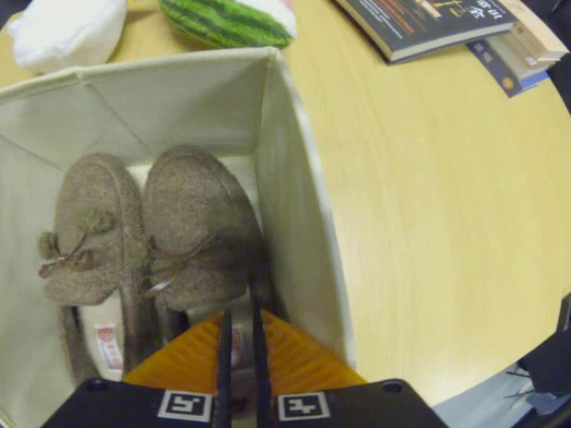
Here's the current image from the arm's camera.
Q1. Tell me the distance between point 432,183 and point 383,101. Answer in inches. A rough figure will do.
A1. Best guess: 5 inches.

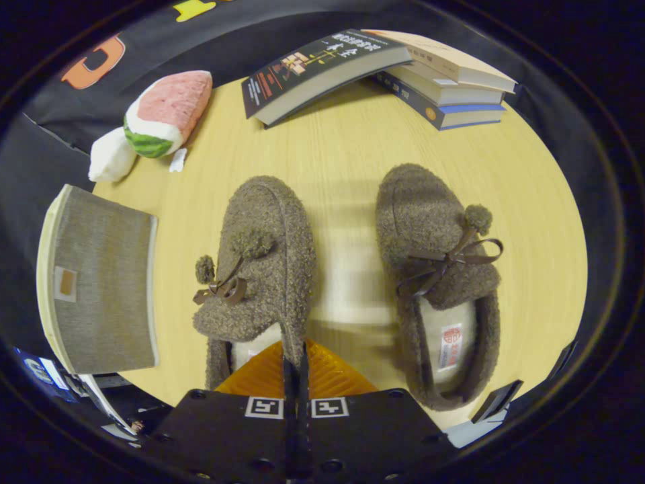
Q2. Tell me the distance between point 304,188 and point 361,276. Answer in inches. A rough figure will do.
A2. Best guess: 5 inches.

